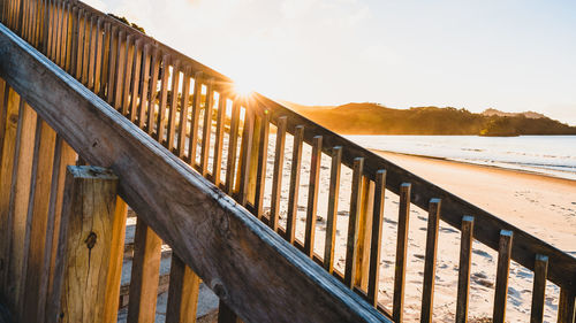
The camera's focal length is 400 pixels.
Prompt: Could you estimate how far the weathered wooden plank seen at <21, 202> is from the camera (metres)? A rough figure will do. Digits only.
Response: 1.3

